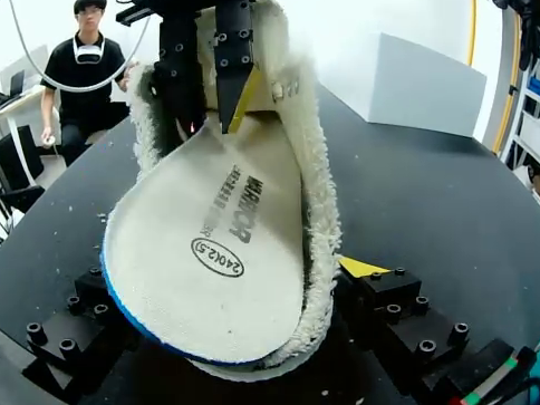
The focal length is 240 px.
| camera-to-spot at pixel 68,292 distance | 0.09 m. |
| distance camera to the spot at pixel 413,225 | 0.16 m. |
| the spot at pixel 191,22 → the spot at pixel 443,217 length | 0.25 m. |
